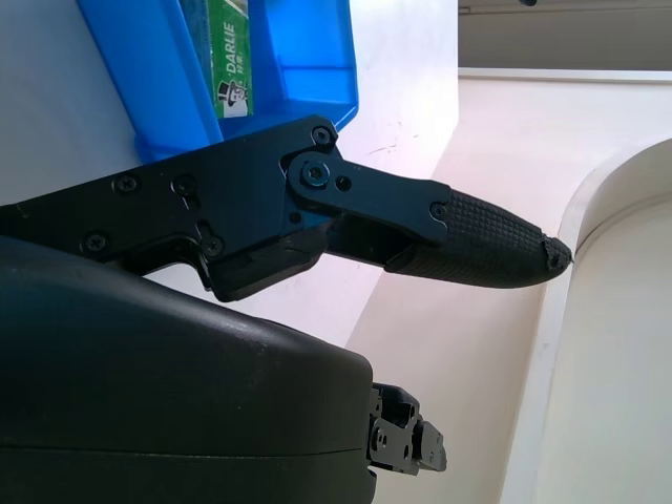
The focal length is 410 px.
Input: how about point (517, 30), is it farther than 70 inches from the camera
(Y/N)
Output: N
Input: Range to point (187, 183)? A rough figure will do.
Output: 3 inches
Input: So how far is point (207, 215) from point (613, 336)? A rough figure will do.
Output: 36 inches
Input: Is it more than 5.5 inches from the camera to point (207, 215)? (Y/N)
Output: N
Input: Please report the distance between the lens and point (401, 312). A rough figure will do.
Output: 36 inches
